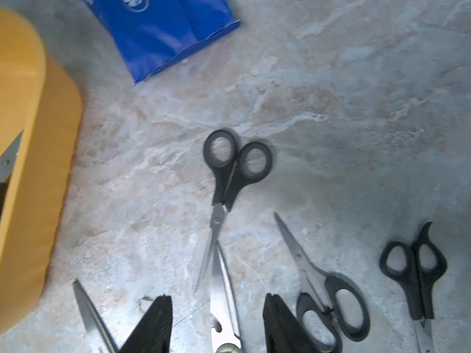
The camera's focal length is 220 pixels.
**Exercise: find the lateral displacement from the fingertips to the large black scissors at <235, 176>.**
2.0 centimeters right

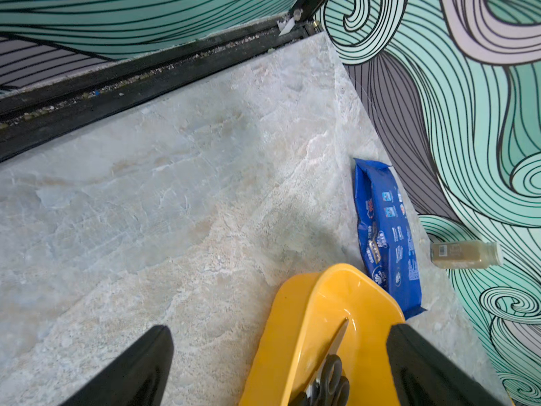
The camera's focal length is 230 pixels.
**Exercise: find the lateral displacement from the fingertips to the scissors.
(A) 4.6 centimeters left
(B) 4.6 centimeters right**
(B) 4.6 centimeters right

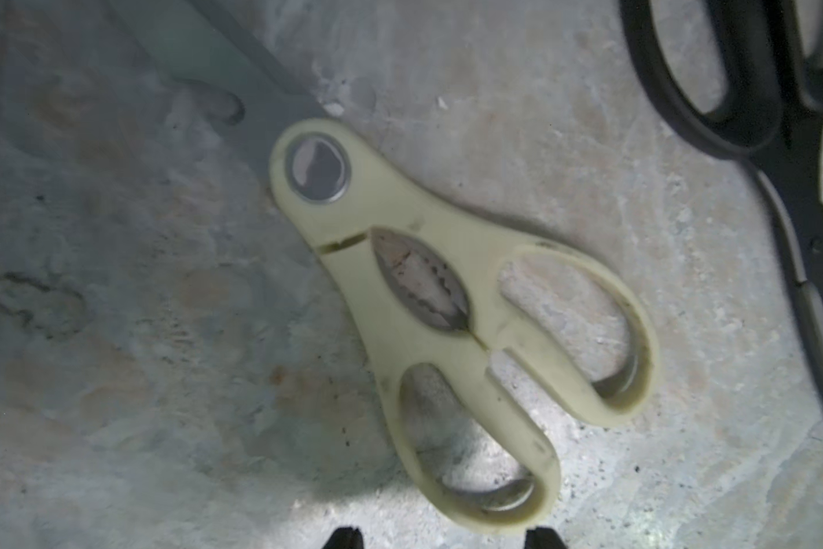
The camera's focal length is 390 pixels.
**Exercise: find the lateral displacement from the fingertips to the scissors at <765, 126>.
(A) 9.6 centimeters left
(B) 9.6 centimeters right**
(B) 9.6 centimeters right

